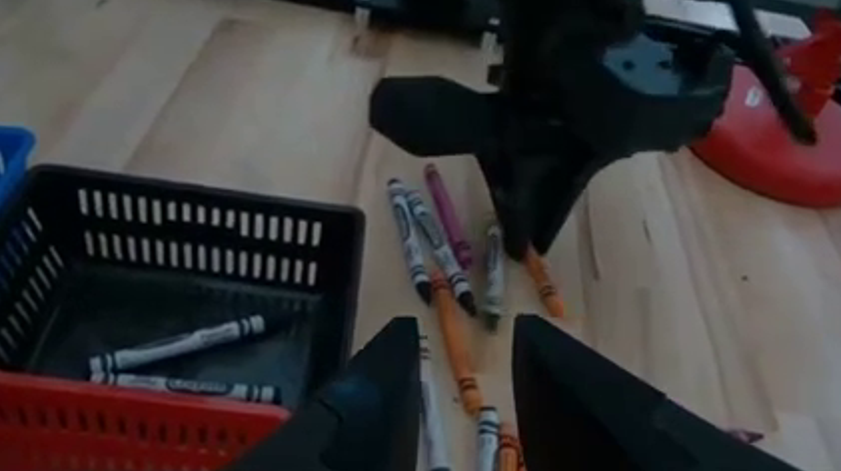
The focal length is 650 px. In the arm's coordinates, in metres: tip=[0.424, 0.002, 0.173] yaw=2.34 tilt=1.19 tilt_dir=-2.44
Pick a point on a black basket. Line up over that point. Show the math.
Black basket: pixel (158, 278)
Spot straight below the gripper: below the image
Gap right in the image ≈ -0.105 m
Gap up in the image ≈ 0.155 m
Image right, in the arm's axes = (cos(yaw), sin(yaw)) = (cos(2.34), sin(2.34)) = (-0.696, 0.718)
Image up, in the arm's axes = (-sin(yaw), cos(yaw)) = (-0.718, -0.696)
Move = gap right × image right + gap up × image up = -0.105 × (-0.696, 0.718) + 0.155 × (-0.718, -0.696) = (-0.038, -0.183) m
Target = tip + move = (0.424, 0.002) + (-0.038, -0.183) = (0.386, -0.181) m
Distance to move = √((-0.038)² + (-0.183)²) = 0.187 m
Already lined up (within 0.02 m)? 0.187 ≥ 0.02, so no
